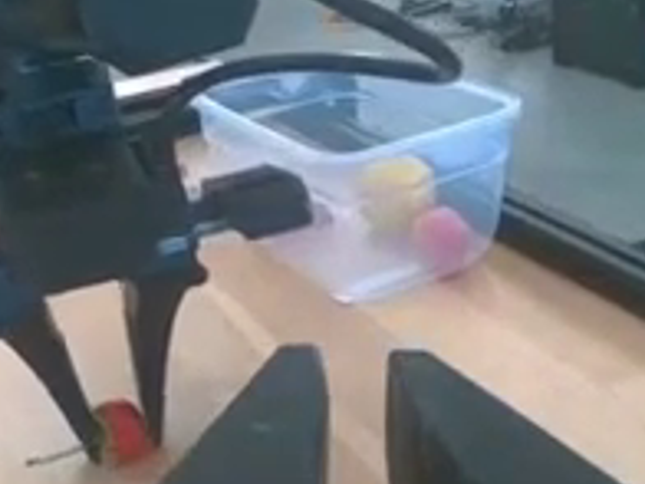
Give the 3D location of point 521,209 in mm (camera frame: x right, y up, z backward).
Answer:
(111, 18, -612)

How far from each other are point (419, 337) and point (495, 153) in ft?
0.355

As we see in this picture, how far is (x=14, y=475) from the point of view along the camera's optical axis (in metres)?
0.437

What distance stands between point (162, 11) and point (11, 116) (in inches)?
3.14

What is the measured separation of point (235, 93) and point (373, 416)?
26.1 centimetres

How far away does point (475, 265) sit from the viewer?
59.0cm

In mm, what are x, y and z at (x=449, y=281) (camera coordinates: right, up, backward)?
(66, -21, -576)

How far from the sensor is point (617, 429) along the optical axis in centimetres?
44.3

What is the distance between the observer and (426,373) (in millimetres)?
102

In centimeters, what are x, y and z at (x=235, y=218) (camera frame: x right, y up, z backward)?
(-3.7, 0.9, -43.9)

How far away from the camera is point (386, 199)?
0.524 metres

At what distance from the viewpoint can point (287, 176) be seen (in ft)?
1.485

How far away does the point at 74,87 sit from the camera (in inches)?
15.18

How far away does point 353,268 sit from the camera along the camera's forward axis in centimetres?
53.9

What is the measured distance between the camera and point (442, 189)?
544 millimetres
